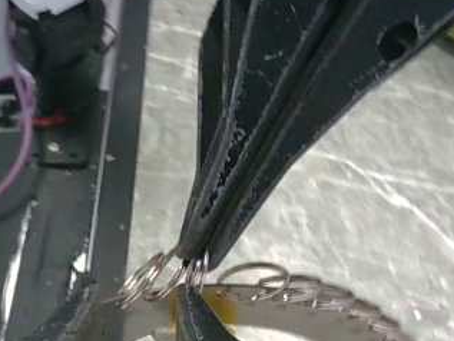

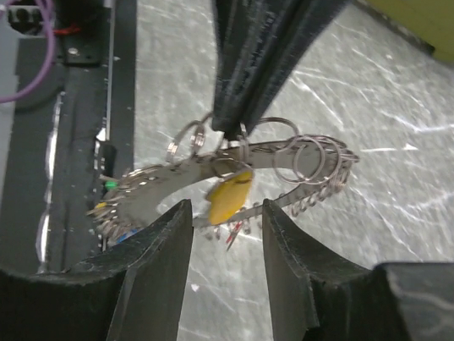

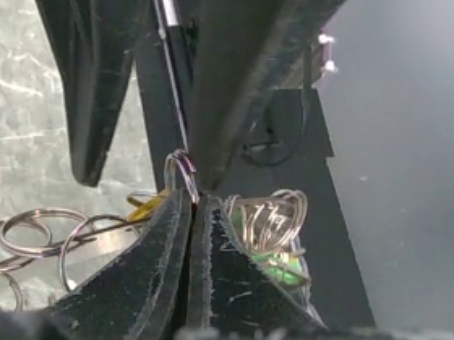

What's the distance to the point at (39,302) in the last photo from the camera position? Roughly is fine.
43 cm

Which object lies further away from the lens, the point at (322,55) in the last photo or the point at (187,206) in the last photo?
The point at (322,55) in the last photo

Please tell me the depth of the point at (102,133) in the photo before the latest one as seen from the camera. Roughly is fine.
46 cm

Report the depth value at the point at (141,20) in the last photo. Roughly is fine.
15 cm

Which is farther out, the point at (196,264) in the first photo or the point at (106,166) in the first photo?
The point at (106,166) in the first photo

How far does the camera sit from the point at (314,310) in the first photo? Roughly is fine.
18 cm

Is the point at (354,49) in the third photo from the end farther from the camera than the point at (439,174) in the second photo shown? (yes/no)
No

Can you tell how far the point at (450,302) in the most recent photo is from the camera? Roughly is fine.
53 cm

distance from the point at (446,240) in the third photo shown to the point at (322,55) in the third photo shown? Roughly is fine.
20 cm

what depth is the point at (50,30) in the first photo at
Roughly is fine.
51 cm

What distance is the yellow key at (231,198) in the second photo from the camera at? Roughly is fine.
16 cm

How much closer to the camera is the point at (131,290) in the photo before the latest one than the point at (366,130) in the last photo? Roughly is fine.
50 cm

